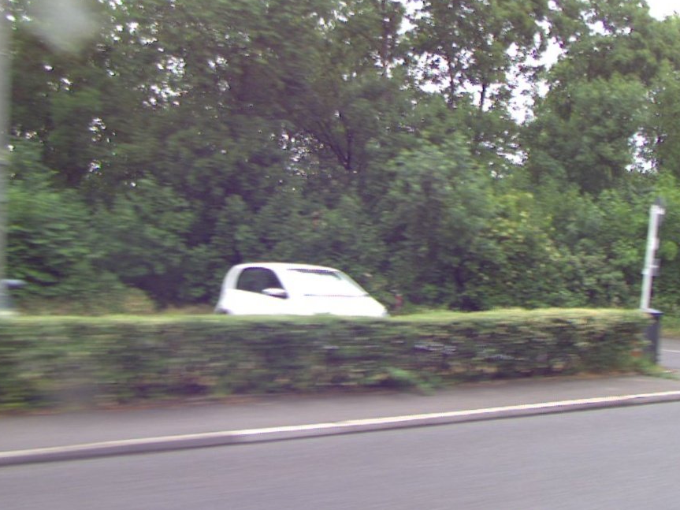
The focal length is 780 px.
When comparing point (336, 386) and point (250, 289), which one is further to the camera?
point (250, 289)

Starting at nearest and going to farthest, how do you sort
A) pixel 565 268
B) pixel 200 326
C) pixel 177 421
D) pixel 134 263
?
pixel 177 421 → pixel 200 326 → pixel 134 263 → pixel 565 268

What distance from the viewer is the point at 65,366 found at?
7.88m

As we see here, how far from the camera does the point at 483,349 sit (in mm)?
11004

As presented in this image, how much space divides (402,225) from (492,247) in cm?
282

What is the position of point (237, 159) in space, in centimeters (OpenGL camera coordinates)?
(-307, 272, -2318)

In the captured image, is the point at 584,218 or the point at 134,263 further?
the point at 584,218

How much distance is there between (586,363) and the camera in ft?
42.0

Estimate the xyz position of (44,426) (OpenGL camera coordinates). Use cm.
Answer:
(-284, -158, -724)

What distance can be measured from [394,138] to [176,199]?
8097mm

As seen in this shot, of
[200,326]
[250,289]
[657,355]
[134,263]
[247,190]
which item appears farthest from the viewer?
[247,190]

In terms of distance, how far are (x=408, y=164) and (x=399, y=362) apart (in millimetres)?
11928

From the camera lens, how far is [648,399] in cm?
1110

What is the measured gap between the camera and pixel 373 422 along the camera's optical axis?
841 cm

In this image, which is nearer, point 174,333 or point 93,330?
point 93,330

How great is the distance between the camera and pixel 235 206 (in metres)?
22.6

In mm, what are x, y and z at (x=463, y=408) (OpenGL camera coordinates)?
(1453, -1754, -9216)

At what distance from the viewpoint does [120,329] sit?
27.1 ft

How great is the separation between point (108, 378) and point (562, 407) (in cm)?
569

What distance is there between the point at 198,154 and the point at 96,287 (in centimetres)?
465

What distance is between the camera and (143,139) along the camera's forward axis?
22978 mm

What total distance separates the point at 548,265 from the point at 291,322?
658 inches

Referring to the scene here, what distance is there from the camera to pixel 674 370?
528 inches
